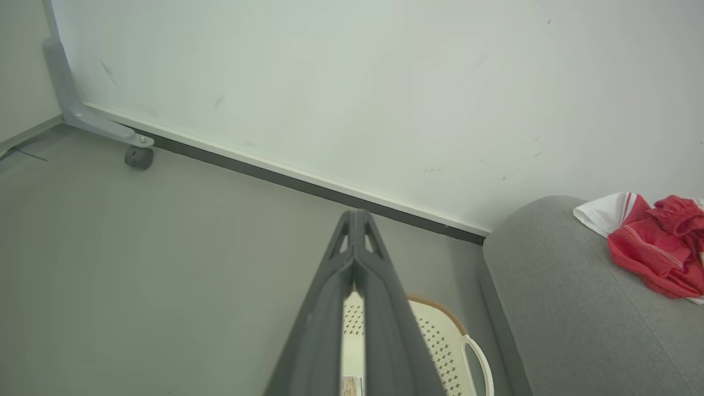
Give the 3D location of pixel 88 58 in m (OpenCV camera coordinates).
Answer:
(-0.596, -0.340, 0.554)

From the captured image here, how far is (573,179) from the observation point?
2.312 ft

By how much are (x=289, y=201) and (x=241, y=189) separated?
12.8 cm

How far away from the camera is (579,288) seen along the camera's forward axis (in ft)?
1.479

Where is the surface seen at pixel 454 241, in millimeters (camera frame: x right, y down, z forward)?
(326, 102, 858)

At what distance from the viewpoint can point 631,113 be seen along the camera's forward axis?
0.583m

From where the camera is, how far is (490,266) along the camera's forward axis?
0.656m

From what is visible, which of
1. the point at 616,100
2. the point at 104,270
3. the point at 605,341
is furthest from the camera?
the point at 616,100

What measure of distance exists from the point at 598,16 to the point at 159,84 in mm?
924

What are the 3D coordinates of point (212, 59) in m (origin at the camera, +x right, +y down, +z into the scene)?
(-0.303, -0.323, 0.556)

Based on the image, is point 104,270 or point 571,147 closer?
point 104,270

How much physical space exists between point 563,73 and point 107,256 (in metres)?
0.980

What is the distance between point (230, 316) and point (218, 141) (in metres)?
0.440

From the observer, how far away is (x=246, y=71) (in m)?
0.572

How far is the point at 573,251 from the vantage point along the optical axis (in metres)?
0.489

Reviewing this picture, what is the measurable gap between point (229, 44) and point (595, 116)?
0.830 m

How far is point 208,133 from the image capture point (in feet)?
2.190

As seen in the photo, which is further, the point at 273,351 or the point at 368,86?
the point at 368,86

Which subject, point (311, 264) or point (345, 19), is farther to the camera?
point (311, 264)

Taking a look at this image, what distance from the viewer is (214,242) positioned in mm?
575

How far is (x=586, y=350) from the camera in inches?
15.89

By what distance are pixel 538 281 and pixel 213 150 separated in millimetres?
807

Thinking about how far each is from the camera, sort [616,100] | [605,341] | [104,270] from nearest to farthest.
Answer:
[605,341], [104,270], [616,100]
